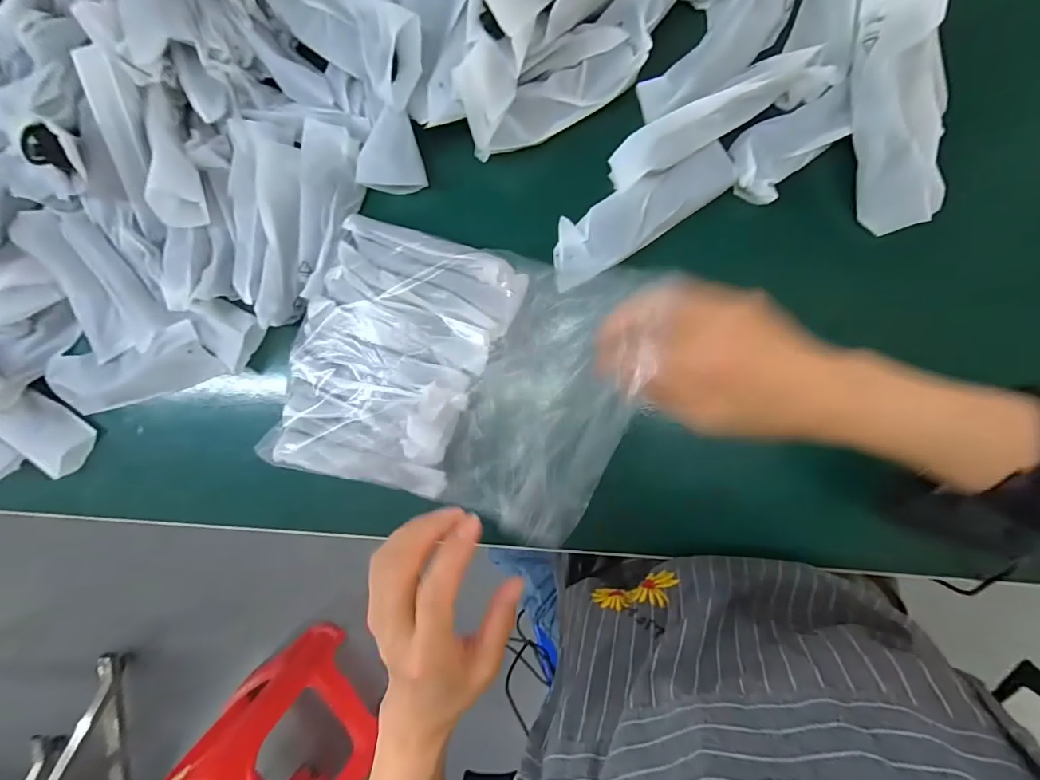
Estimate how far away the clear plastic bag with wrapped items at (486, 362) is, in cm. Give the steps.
Opposite edges: (304, 318), (631, 421)
Actual size ≈ 28.3 cm
Size in the image = sqrt((631 - 304)^2 + (421 - 318)^2) = 343 px
Focal length ≈ 450 px
Distance = focal length * actual size / size in the image = 450 * 28.3 / 343 = 37.1 cm
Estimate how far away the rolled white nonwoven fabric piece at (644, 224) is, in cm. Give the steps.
Opposite edges: (553, 258), (733, 170)
Actual size ≈ 15.6 cm
Size in the image = sqrt((733 - 553)^2 + (258 - 170)^2) = 200 px
Distance = focal length * actual size / size in the image = 450 * 15.6 / 200 = 35.1 cm
